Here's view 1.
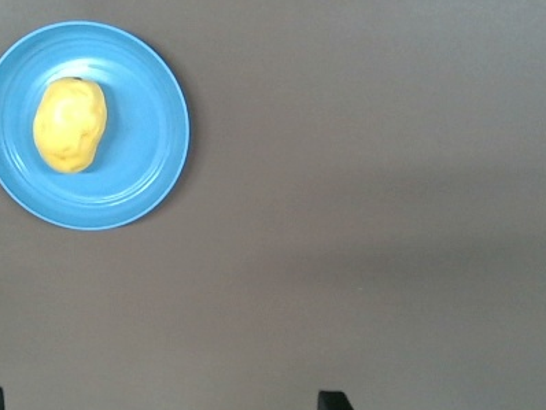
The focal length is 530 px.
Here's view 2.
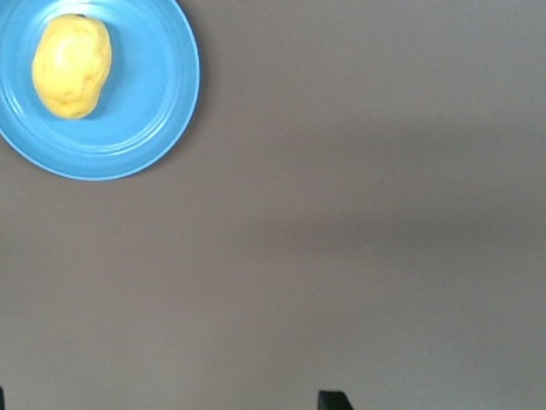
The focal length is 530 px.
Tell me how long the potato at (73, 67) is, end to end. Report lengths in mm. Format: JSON {"result_mm": 86}
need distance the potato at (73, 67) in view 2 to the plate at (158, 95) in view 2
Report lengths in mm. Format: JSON {"result_mm": 87}
